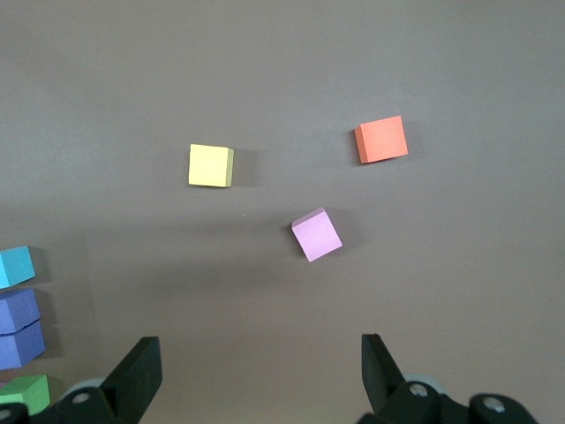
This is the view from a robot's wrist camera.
Jaw opening for the yellow loose cube at (x=210, y=164) in metres?
0.067 m
need width of the pink loose cube at (x=317, y=233)
[metres]
0.061 m
Is the width of the orange loose cube at (x=381, y=140) above 0.16 m? Reply YES or NO.
NO
What's the distance to the pink loose cube at (x=317, y=233) from the camera position in metres?
0.537 m
From where this photo was taken, how far away is the orange loose cube at (x=381, y=140) in metres?
0.514 m
